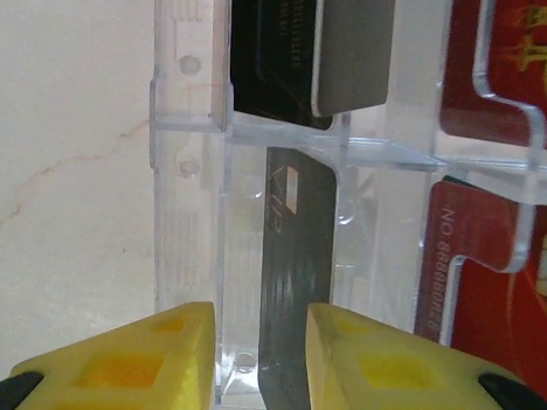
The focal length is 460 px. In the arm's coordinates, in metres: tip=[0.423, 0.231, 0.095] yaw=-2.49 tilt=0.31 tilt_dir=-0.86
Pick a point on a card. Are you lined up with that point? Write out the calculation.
Card: pixel (300, 186)
Where the gripper would land: (264, 267)
Gap right in the picture ~ 0.009 m
Gap up in the picture ~ 0.025 m
Picture right, in the arm's axes = (cos(yaw), sin(yaw)) = (cos(-2.49), sin(-2.49)) = (-0.795, -0.606)
Picture up, in the arm's axes = (-sin(yaw), cos(yaw)) = (0.606, -0.795)
Move = gap right * picture right + gap up * picture up = 0.009 * (-0.795, -0.606) + 0.025 * (0.606, -0.795) = (0.008, -0.025) m
Target = tip + move = (0.423, 0.231) + (0.008, -0.025) = (0.431, 0.206) m
Distance to move = sqrt(0.008**2 + (-0.025)**2) = 0.026 m
Lined up (within 0.02 m)? 0.026 >= 0.02, so no
